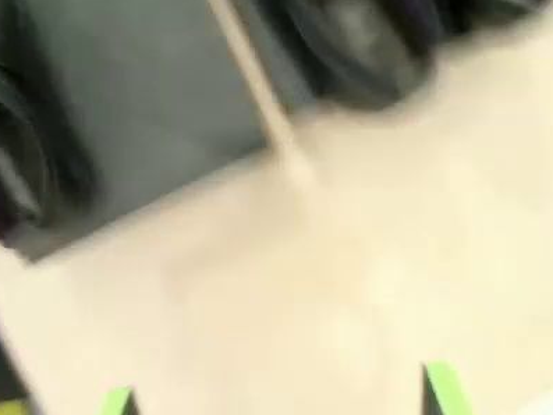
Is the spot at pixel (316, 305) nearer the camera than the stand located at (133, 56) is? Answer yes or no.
No

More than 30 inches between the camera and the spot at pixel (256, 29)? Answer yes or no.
No

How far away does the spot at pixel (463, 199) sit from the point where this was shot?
16.2 inches

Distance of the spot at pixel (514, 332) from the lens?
16.3 inches

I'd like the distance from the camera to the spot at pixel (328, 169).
16.4 inches

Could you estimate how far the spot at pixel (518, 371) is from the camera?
16.3 inches

